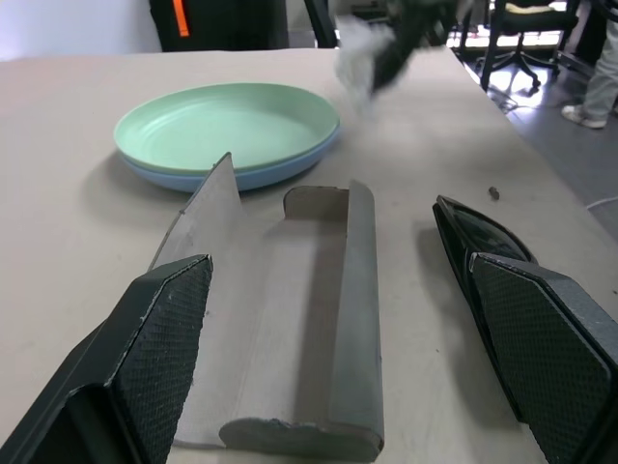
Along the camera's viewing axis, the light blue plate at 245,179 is 0.246 m out.
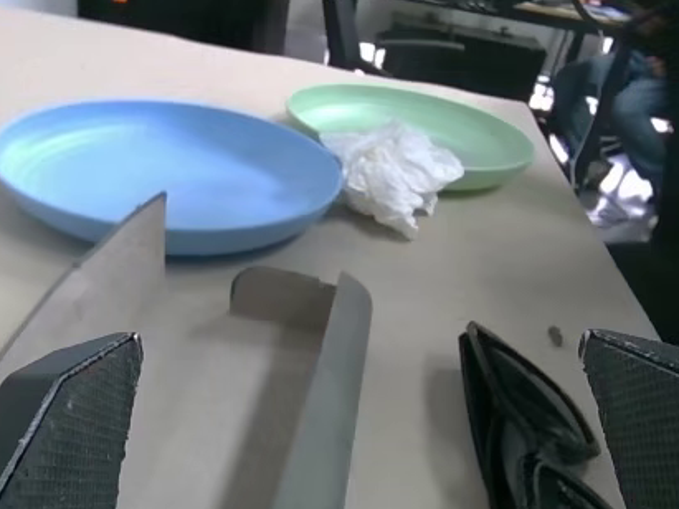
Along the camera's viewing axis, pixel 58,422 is 0.069 m out.
